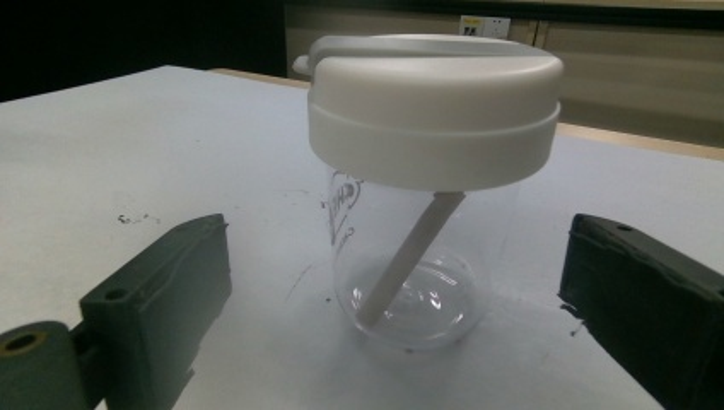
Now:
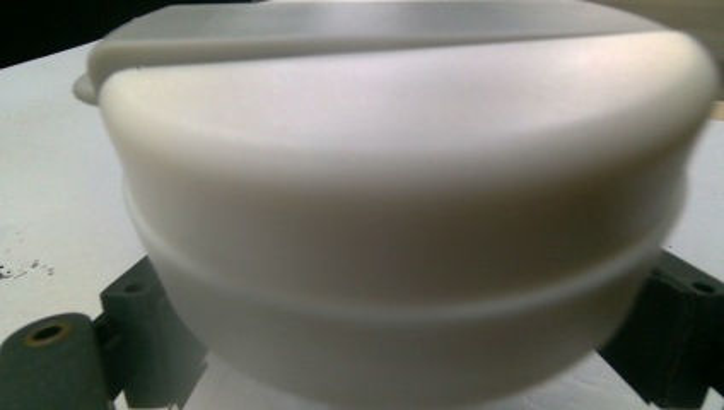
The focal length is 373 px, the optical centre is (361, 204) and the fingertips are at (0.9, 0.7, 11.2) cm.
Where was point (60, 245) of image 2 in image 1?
[163, 204]
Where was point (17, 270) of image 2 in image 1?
[133, 219]
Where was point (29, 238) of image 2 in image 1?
[138, 199]
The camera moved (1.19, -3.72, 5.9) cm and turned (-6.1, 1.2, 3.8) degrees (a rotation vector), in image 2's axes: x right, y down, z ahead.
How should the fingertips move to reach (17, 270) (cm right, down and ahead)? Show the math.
Match in image 1: (133, 219)
Lens distortion: small
Without the rotation = (133, 219) rotated by (6.1, -1.2, -3.8) degrees = (123, 195)
Shift in x = 123 - 17 = 106 px
Pixels from centre = 123 - 361 = -238 px
Depth = (focal length * move right - pixels from centre * move ahead) / shift = (373 * 1.19 - (-238) * 5.9) / 106 = (443.87 - (-1404.2)) / 106 = 1848.07 / 106 = 17.4 cm
Right of the camera ≈ -16.2 cm
Down from the camera ≈ 3.1 cm
Offset = (right, down, depth) - fingertips = (-16.2, 3.1, 17.4) - (0.9, 0.7, 11.2) = (-17.1, 2.4, 6.2) cm
If I closed now, would that point be between the fingertips? no
